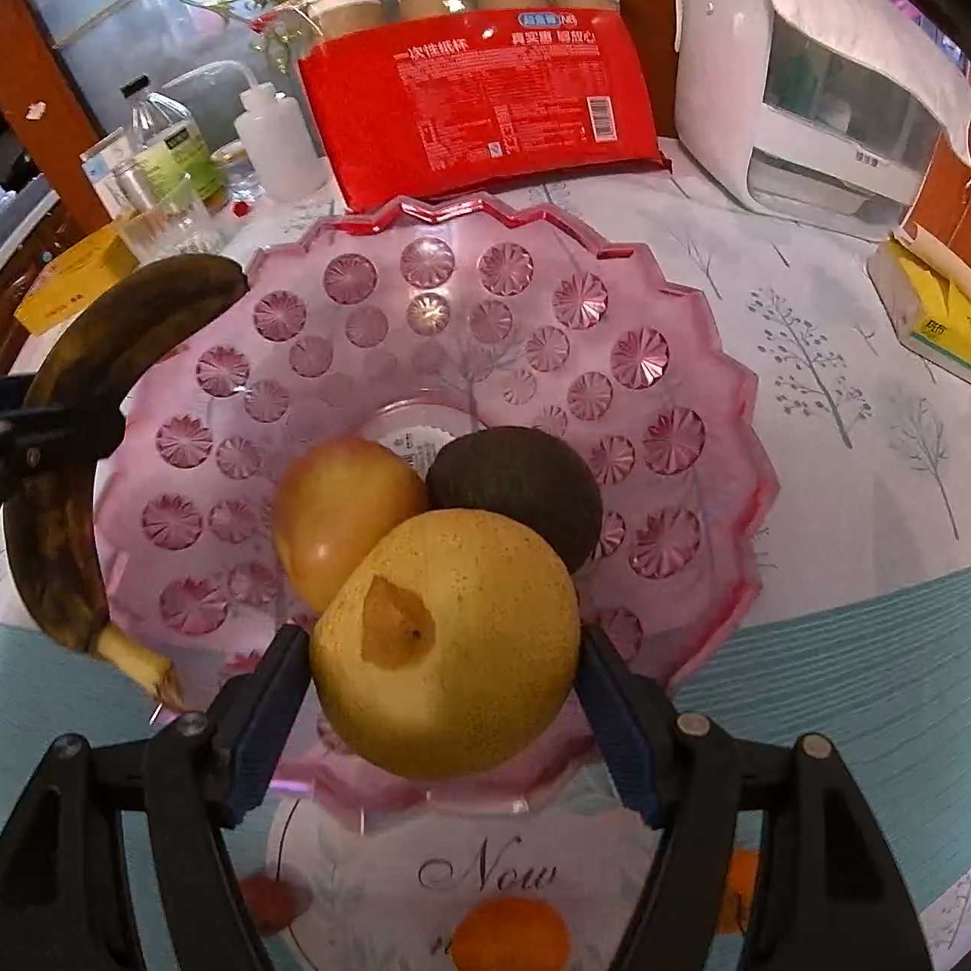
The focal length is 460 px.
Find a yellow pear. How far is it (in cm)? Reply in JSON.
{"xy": [448, 647], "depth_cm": 9.2}
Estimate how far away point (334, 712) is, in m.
0.10
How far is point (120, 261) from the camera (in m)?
0.35
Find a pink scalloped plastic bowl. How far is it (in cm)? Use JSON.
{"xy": [439, 307], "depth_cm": 23.1}
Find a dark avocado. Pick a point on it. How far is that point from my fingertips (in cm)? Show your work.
Where the fingertips would meet: at (444, 635), depth ≈ 12.9 cm
Dark avocado: at (515, 488), depth ≈ 14.6 cm
Ahead = object depth - fingertip depth = 14.6 - 12.9 = 1.7 cm
Right of the fingertips ≈ 2.3 cm
Down from the fingertips ≈ -4.3 cm
Straight-line distance = sqrt(ahead^2 + right^2 + down^2) = sqrt(1.7^2 + 2.3^2 + (-4.3)^2) = 5.2 cm
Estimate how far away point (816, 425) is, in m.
0.20
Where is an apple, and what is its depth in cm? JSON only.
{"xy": [341, 503], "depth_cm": 14.1}
